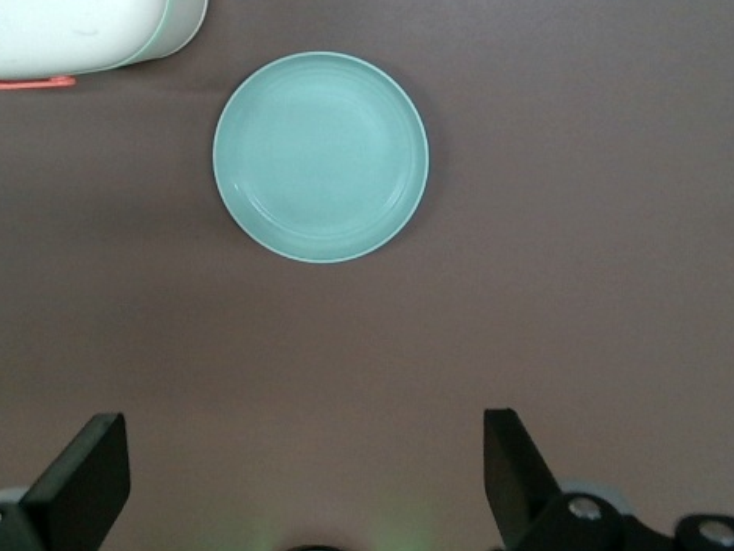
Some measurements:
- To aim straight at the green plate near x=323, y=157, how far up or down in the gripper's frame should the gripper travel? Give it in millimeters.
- 37 mm up in the wrist view.
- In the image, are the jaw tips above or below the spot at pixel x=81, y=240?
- In the image, the jaw tips are below the spot at pixel x=81, y=240.
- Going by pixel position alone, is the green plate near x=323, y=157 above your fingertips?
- Yes.
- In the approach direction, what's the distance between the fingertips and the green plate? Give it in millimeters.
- Roughly 420 mm ahead of the tips.
